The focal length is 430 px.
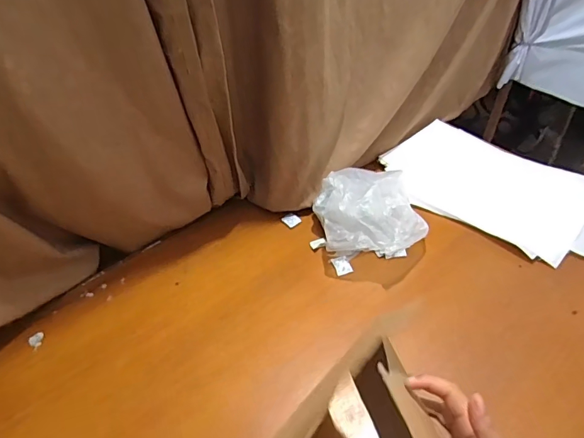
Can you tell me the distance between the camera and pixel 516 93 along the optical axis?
1.720m

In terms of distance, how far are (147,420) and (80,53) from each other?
0.512 m

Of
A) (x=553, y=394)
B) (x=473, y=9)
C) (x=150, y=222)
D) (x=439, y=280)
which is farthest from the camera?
(x=473, y=9)

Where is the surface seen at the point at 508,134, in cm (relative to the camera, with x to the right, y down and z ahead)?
(92.7, -35.9, 184.5)

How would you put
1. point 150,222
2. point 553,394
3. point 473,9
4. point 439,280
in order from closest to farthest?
point 553,394, point 439,280, point 150,222, point 473,9

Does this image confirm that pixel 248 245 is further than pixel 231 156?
Yes

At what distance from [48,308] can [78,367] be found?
159 mm

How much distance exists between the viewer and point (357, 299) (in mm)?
744

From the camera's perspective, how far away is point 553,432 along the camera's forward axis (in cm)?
58.1

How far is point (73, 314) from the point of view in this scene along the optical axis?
30.06 inches

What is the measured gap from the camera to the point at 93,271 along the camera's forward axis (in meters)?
0.840

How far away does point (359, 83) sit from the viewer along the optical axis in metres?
0.831

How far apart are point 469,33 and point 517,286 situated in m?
0.563

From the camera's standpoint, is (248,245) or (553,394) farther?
(248,245)

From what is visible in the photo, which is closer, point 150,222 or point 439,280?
point 439,280

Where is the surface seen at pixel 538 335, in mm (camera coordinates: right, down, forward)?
(379, 179, 664)

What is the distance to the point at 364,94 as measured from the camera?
0.852m

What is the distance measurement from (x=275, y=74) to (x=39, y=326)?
1.938 ft

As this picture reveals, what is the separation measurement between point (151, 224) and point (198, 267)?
122 millimetres

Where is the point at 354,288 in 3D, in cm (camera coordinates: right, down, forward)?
(11.1, 12.3, 76.1)

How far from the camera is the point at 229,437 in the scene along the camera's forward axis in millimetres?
607

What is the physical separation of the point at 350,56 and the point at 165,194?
1.354 feet

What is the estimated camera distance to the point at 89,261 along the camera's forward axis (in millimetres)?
831
